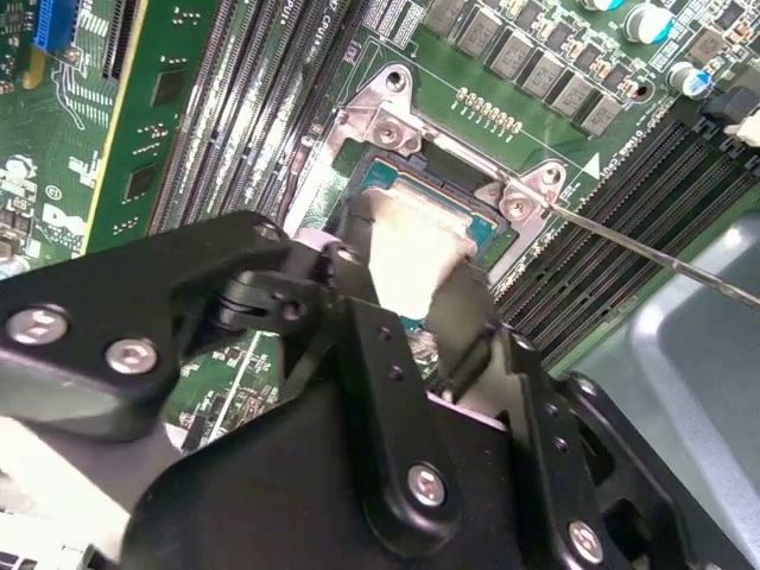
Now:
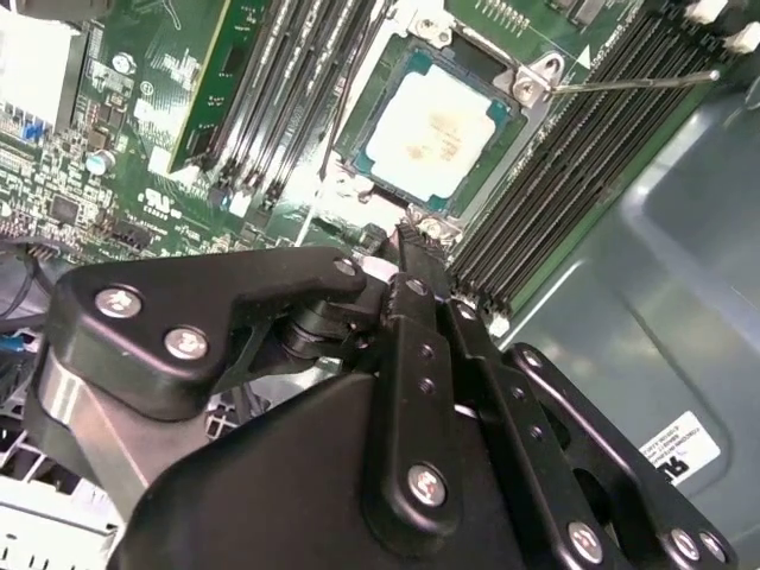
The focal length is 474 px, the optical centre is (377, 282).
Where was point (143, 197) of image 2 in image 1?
hidden
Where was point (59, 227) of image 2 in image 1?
out of view
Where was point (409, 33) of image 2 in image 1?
[366, 141]
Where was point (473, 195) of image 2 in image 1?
hidden
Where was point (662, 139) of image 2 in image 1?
[686, 257]
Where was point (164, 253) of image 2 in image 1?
hidden
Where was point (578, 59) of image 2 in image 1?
[585, 169]
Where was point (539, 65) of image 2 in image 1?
[535, 176]
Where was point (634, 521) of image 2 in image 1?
on the gripper
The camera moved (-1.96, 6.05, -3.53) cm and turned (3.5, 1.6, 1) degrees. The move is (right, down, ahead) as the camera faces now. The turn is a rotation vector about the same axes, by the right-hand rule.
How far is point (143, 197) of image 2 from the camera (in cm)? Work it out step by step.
Match in image 1: hidden, so can't triangulate
Depth: about 21.6 cm
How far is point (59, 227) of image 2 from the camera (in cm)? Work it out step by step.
Match in image 1: out of view, so can't triangulate
Depth: about 22.3 cm
